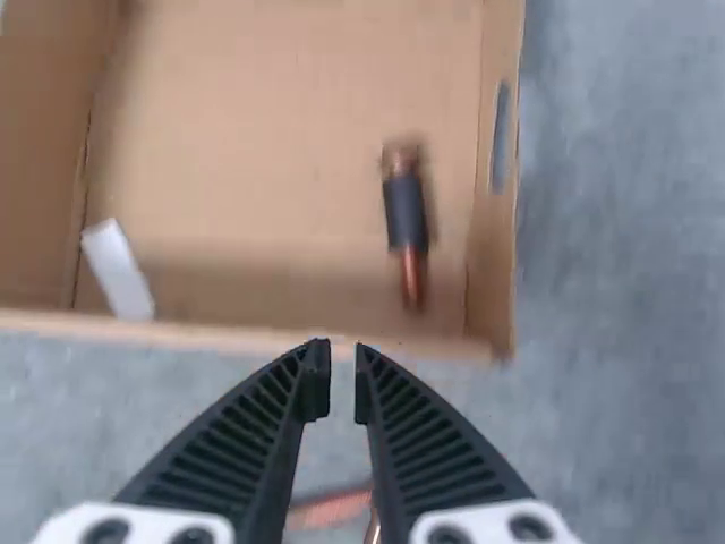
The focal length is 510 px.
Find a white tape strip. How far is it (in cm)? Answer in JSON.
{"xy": [117, 270], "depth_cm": 23.6}
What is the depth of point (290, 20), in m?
0.252
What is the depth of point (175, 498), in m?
0.080
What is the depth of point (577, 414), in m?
0.221
